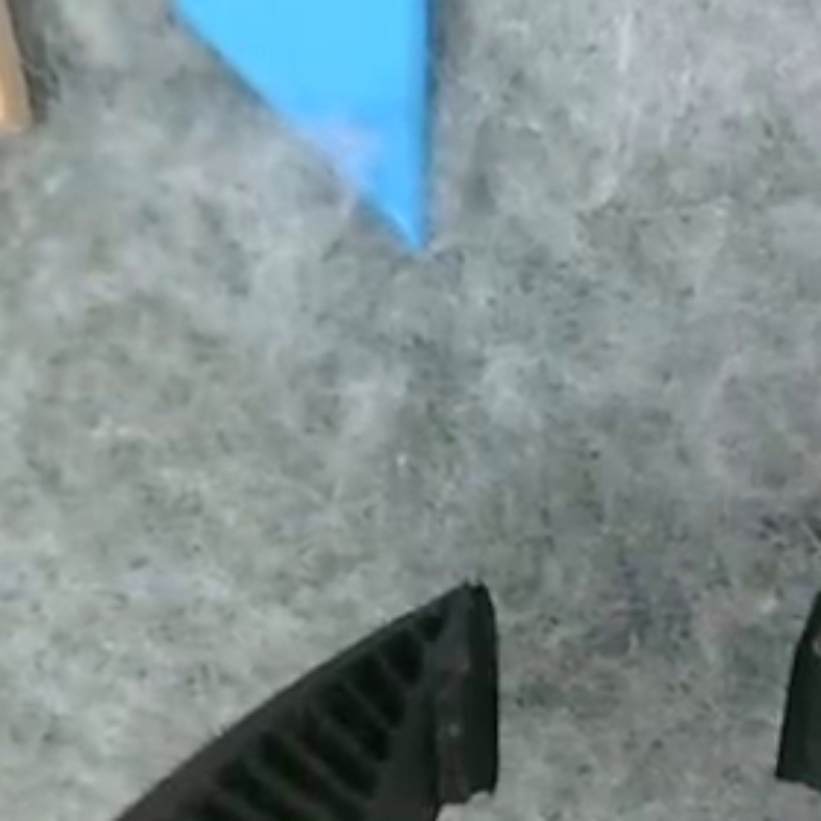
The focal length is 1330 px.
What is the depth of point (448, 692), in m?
0.115
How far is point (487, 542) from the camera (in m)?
0.145
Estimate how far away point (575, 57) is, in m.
0.143
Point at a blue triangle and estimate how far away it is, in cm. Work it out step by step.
Position in the image: (307, 4)
Edge pixels: (177, 9), (428, 11)
Span in the image = √((428 − 177)² + (11 − 9)²) = 251 px
Physical span ≈ 2.5 cm
Distance from the camera = focal length × physical span / span in the image = 1330 × 2.5 / 251 = 13.2 cm
